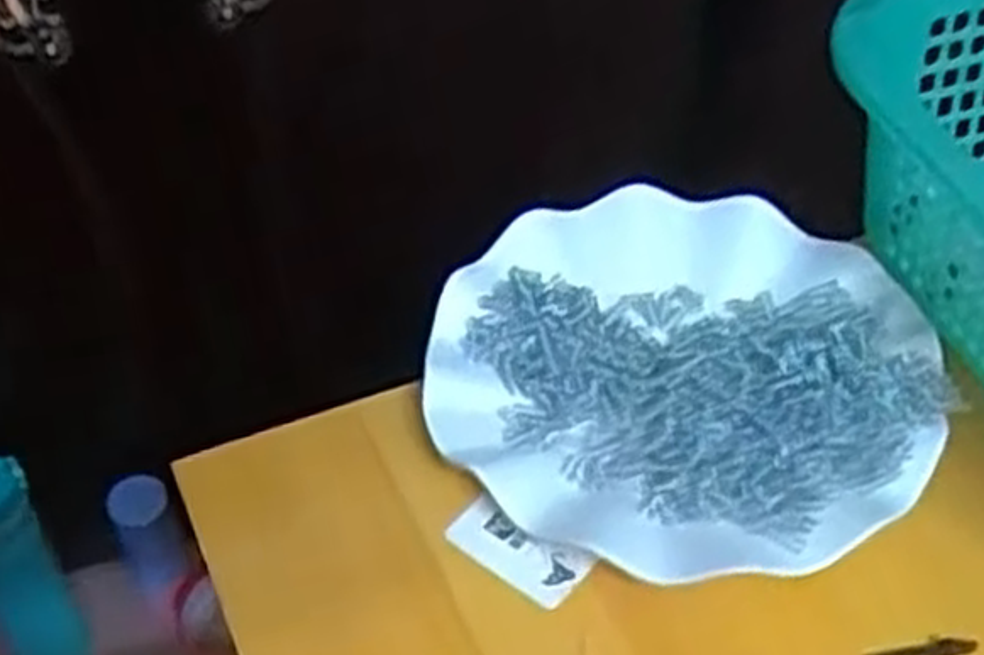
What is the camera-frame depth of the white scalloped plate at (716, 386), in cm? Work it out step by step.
Edge pixels: (422, 389), (950, 389)
Actual size parallel to the image plane ~ 20.0 cm
Apparent size = 950 - 422 = 528 px
Focal length ~ 1260 px
Distance = focal length * actual size / apparent size = 1260 * 20.0 / 528 = 47.7 cm
